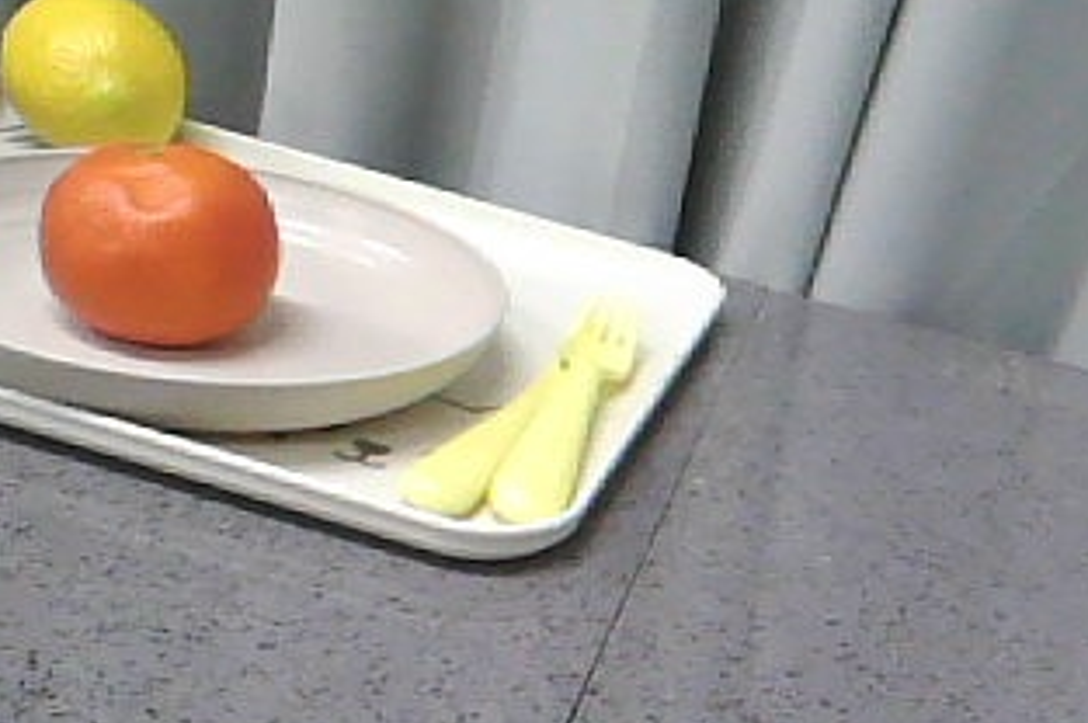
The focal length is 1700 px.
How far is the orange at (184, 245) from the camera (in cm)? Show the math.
True size: about 6.9 cm
Edge pixels: (39, 245), (279, 245)
Size in pixels = 279 - 39 = 240 px
Distance = focal length * true size / size in pixels = 1700 * 6.9 / 240 = 48.9 cm
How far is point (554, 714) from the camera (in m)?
0.402
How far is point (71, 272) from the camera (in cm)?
50.3
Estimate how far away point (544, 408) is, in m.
0.525
